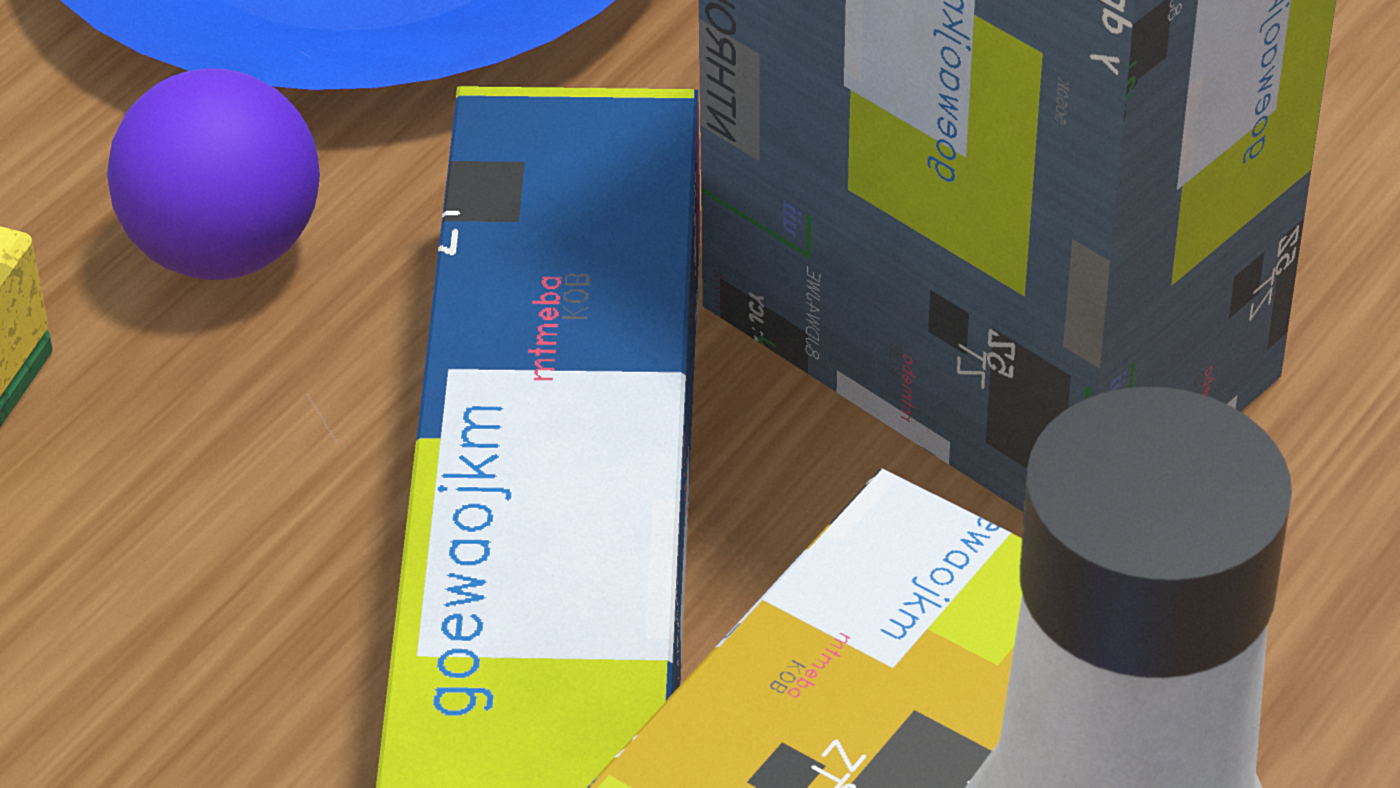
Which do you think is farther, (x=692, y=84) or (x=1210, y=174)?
(x=692, y=84)

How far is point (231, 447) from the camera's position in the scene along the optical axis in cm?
74.1

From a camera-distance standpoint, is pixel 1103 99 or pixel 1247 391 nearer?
pixel 1103 99

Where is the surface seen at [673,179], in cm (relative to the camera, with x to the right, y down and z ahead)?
(-0.5, -4.3, 73.7)

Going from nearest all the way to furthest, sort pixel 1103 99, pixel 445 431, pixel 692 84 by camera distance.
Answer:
pixel 1103 99 → pixel 445 431 → pixel 692 84

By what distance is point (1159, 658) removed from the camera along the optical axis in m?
0.416

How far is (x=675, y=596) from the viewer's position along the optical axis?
660mm

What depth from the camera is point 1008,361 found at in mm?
701

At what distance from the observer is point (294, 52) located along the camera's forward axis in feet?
2.654

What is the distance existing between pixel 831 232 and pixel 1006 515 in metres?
0.066

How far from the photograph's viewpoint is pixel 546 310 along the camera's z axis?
71.1 cm

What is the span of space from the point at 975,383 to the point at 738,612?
0.064m

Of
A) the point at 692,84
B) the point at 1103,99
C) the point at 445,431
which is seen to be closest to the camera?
the point at 1103,99

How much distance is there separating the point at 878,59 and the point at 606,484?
9.3 cm

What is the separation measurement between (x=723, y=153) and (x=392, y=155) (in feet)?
0.334

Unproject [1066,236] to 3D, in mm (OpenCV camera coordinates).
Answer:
(67, -29, 668)

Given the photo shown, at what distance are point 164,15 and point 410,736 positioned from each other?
24.1 centimetres

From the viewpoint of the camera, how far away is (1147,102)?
642mm

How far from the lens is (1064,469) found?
1.373 ft

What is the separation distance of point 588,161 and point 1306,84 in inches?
5.76

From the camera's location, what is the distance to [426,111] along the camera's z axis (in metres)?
0.813

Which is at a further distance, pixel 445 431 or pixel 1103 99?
pixel 445 431

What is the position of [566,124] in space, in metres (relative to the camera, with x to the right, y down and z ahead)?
(-0.027, -0.055, 0.749)
